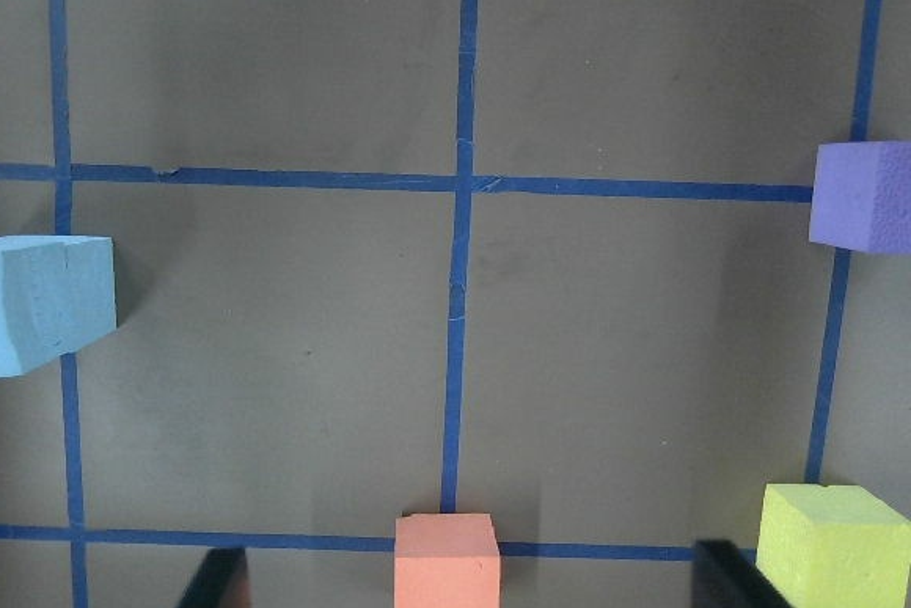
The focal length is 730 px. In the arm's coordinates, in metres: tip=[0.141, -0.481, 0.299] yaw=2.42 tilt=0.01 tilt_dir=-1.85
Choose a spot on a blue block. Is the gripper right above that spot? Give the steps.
Blue block: at (19, 304)
Going straight down, the gripper lands at: (434, 340)
Gap right in the picture ≈ -0.200 m
Gap up in the picture ≈ 0.040 m
Picture right, in the arm's axes = (cos(yaw), sin(yaw)) = (cos(2.42), sin(2.42)) = (-0.751, 0.661)
Picture up, in the arm's axes = (-sin(yaw), cos(yaw)) = (-0.661, -0.751)
Move = gap right × picture right + gap up × picture up = -0.200 × (-0.751, 0.661) + 0.040 × (-0.661, -0.751) = (0.124, -0.162) m
Target = tip + move = (0.141, -0.481) + (0.124, -0.162) = (0.265, -0.643) m
Distance to move = √(0.124² + (-0.162)²) = 0.204 m
Lined up (within 0.02 m)? 0.204 ≥ 0.02, so no
